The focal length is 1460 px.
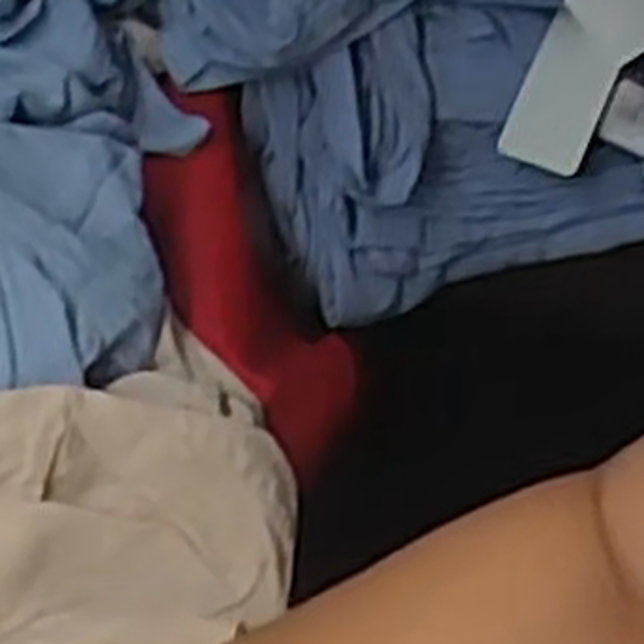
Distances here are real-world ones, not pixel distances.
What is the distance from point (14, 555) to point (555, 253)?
1.260 feet

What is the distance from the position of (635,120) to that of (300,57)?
176 mm

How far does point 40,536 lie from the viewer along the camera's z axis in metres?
0.496

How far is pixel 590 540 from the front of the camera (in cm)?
38.8

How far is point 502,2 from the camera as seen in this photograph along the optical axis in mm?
711

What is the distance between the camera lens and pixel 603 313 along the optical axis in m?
0.807

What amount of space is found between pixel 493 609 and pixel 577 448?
481 millimetres

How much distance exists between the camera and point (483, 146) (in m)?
0.755

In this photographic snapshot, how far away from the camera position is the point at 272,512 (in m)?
0.525

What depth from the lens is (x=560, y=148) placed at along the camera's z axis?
0.716 m

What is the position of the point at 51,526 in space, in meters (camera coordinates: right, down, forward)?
(-0.091, 0.068, 0.499)

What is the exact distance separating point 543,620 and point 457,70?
1.353 feet

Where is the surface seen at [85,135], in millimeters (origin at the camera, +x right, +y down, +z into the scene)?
(-101, -79, 616)

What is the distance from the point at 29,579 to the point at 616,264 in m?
0.408

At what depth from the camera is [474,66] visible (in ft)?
2.409

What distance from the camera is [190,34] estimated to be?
67.2 cm

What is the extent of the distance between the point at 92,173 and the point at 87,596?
0.180 meters

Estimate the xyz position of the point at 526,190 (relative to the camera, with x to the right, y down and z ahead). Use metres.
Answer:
(0.107, -0.069, 0.761)
